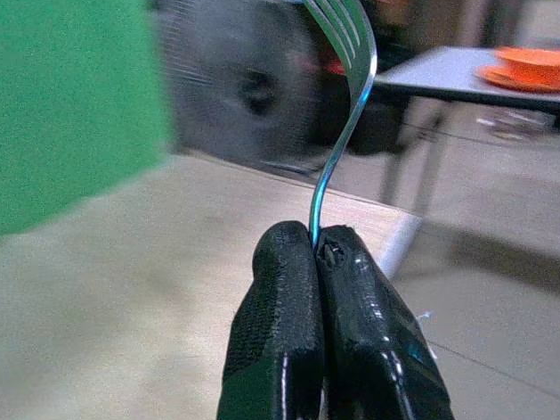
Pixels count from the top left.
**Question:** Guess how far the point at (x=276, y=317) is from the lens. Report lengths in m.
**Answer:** approximately 0.061 metres

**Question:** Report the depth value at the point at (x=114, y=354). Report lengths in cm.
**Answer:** approximately 25.8 centimetres

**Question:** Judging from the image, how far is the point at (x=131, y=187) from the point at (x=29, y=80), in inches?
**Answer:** approximately 6.1 inches

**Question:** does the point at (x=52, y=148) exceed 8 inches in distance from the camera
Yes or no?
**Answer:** yes

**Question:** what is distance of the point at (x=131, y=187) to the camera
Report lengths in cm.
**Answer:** approximately 45.9 centimetres

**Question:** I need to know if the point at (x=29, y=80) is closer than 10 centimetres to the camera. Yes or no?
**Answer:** no

